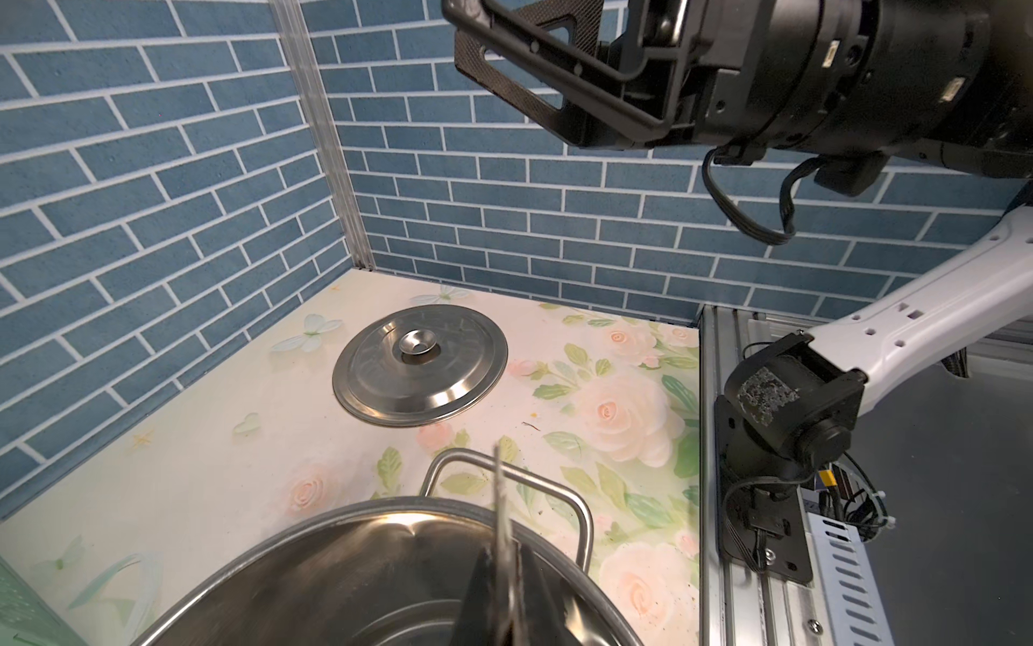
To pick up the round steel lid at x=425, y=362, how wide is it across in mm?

253 mm.

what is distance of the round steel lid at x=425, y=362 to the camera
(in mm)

523 mm.

